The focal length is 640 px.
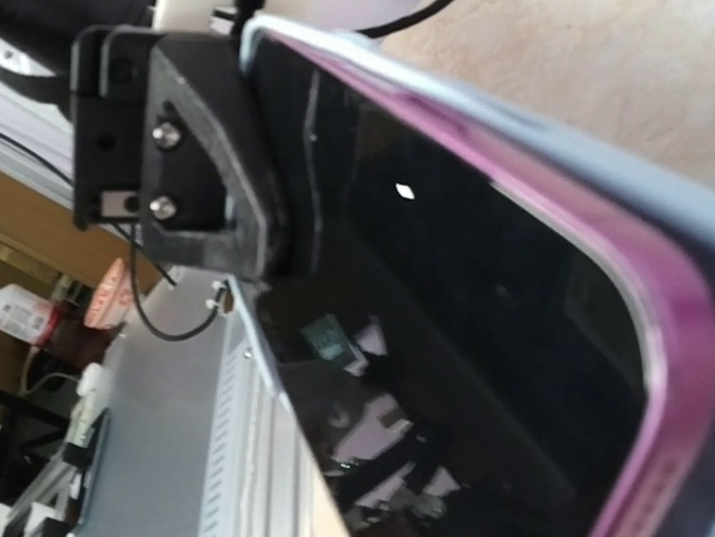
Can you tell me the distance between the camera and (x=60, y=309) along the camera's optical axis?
956mm

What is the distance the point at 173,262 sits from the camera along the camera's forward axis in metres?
0.170

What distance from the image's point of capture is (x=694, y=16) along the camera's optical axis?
0.931 ft

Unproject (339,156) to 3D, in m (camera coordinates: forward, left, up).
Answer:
(0.102, 0.003, 0.018)

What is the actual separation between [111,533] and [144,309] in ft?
1.218

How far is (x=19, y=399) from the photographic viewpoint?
3105mm

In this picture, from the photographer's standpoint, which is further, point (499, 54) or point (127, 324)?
point (127, 324)

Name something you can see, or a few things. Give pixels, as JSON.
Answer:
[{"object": "screen", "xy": [462, 287]}]

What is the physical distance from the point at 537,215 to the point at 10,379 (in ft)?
15.967

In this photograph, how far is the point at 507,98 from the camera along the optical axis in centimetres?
39.0

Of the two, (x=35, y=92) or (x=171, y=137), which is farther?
(x=35, y=92)

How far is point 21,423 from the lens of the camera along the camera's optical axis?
10.582 ft

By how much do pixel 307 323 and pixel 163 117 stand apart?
3.19 inches

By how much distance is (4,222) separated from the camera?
1541 mm

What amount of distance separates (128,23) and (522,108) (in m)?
0.233

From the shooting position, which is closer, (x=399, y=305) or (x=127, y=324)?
(x=399, y=305)

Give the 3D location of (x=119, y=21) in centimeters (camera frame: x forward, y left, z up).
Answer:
(23.4, 9.4, 9.7)

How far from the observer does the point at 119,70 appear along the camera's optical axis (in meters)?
0.169
